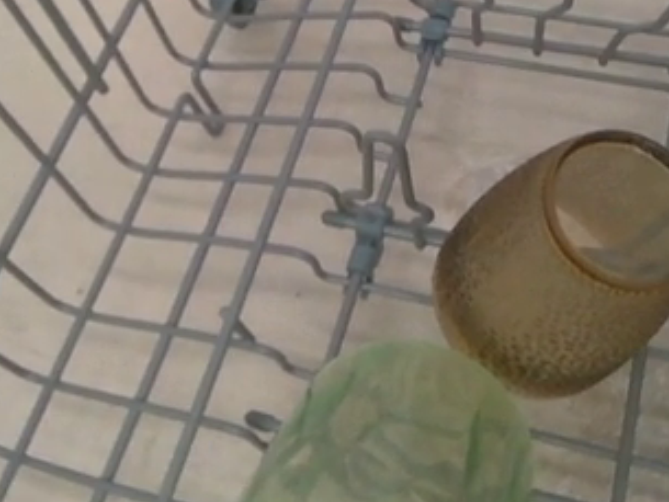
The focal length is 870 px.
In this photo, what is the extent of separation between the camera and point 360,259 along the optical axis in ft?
1.146

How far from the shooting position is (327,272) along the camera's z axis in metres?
0.371

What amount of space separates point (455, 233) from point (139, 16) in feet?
0.860

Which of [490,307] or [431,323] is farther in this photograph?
[431,323]

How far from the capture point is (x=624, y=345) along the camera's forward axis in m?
0.254

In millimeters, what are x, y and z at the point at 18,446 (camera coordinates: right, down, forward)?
(-127, 77, 361)

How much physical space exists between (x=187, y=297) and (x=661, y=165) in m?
0.208

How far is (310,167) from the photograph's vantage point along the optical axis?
0.405m

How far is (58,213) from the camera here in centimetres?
42.0

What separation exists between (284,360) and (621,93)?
0.200 m

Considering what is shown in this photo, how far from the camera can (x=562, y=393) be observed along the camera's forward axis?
0.933ft

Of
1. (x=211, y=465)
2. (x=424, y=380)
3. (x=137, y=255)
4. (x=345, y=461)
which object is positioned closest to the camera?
(x=345, y=461)

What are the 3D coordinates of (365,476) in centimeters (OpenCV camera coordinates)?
(0.7, 5.3, 21.0)

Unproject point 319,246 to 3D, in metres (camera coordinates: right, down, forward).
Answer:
(-0.007, -0.003, 0.386)

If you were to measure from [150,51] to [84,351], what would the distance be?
0.167 m

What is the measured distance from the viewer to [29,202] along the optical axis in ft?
1.070

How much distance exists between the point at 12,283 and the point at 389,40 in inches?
8.52

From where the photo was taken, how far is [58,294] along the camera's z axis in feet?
1.316

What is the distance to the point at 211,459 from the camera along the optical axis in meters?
0.355

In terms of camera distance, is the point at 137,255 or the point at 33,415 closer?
the point at 33,415

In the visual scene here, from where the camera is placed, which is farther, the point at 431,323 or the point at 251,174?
the point at 251,174

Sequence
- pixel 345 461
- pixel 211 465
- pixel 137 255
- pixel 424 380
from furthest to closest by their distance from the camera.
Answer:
pixel 137 255 → pixel 211 465 → pixel 424 380 → pixel 345 461

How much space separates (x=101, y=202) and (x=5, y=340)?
7.6 cm
